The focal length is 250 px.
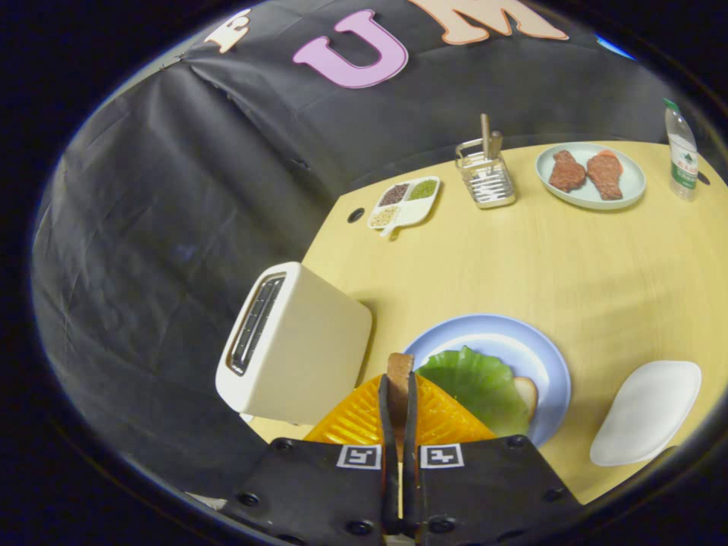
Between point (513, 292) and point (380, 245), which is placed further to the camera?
point (380, 245)

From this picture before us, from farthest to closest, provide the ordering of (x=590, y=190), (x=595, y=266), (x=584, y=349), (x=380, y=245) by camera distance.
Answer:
1. (x=380, y=245)
2. (x=590, y=190)
3. (x=595, y=266)
4. (x=584, y=349)

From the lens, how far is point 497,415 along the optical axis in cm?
16.5

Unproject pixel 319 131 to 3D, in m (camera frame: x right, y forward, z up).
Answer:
(-0.167, 0.691, 0.534)

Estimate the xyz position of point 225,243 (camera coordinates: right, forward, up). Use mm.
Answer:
(-444, 700, 111)

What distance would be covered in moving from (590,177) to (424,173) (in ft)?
1.316

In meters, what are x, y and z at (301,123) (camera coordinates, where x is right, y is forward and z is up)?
(-0.232, 0.670, 0.570)

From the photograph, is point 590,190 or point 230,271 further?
point 230,271

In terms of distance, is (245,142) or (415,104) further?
(245,142)

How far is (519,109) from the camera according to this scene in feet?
1.288

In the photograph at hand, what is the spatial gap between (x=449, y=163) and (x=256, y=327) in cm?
57.9

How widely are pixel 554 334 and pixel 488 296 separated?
10.4 cm

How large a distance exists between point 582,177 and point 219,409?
113.7cm

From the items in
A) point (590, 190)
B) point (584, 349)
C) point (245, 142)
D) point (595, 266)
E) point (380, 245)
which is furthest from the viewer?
point (245, 142)

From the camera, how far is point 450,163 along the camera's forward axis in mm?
538

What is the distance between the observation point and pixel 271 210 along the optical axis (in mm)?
809

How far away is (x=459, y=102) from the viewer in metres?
0.456

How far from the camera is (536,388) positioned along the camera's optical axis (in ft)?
0.554

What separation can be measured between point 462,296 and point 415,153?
0.590 meters

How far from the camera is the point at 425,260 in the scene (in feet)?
1.299

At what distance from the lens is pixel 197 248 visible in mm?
638

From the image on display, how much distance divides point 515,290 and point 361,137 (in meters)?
0.690

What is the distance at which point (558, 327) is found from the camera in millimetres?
206
